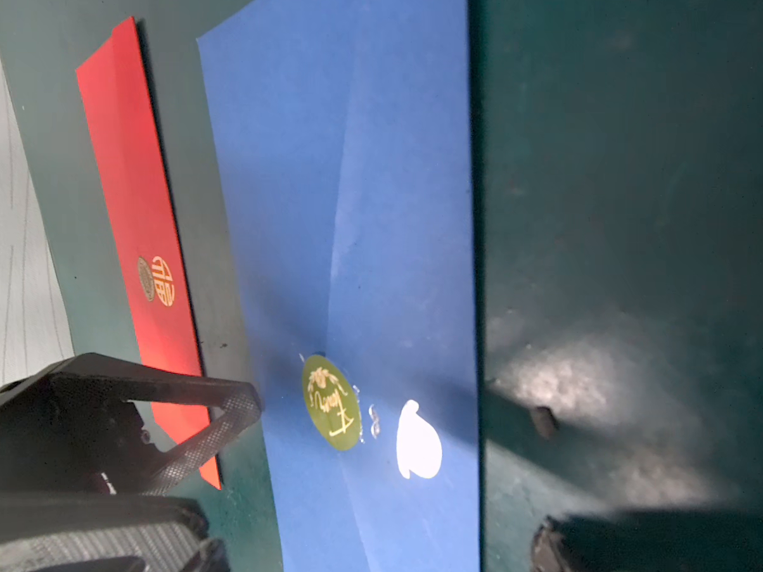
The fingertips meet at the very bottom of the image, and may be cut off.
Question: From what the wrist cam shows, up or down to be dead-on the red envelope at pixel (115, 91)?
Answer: Up

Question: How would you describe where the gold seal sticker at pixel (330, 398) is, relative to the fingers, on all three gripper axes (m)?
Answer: Left: 0.014 meters, up: 0.004 meters, forward: 0.054 meters

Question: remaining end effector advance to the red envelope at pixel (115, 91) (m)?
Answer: 0.182 meters

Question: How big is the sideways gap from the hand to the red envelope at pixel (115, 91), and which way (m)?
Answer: Left: 0.134 meters

